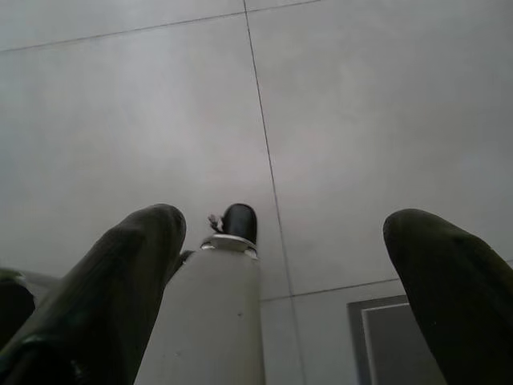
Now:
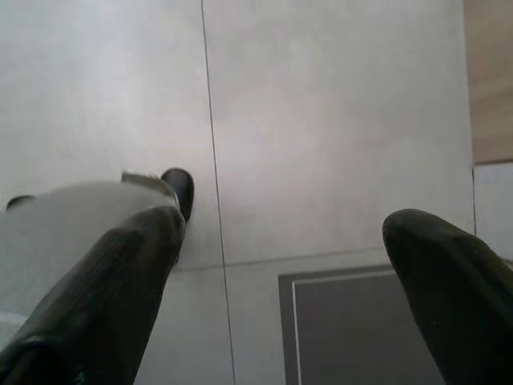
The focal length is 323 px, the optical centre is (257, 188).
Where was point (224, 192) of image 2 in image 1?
[286, 223]
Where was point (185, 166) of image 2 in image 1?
[246, 200]
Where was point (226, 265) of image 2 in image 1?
[294, 295]
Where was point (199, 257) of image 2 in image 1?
[266, 288]
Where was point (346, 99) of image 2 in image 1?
[404, 119]
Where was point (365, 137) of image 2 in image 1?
[428, 155]
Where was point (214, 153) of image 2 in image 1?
[273, 185]
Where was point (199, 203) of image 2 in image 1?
[262, 235]
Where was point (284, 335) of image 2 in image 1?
[358, 364]
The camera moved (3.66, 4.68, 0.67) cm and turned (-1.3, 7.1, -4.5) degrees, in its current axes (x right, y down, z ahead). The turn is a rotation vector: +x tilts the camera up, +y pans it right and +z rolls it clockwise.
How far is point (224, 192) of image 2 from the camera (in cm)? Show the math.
In image 1: (286, 223)
Lens distortion: small
Corrected for the turn = (286, 223) rotated by (1.3, -7.1, 4.5) degrees = (243, 216)
Disparity in y = 216 − 192 = 24 px
Pixels from centre = 216 − 188 = 28 px
Depth = (focal length × move down − pixels from centre × move ahead) ÷ disparity = (323 × 4.68 − 28 × 0.67) ÷ 24 = (1511.64 − 18.76) ÷ 24 = 1492.88 ÷ 24 = 62.2 cm
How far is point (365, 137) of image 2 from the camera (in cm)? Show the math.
In image 1: (428, 155)
Lens distortion: small
Corrected for the turn = (428, 155) rotated by (1.3, -7.1, 4.5) degrees = (382, 161)
Disparity in y = 161 − 137 = 24 px
Pixels from centre = 161 − 188 = -27 px
Depth = (focal length × move down − pixels from centre × move ahead) ÷ disparity = (323 × 4.68 − (-27) × 0.67) ÷ 24 = (1511.64 − (-18.09)) ÷ 24 = 1529.73 ÷ 24 = 63.7 cm
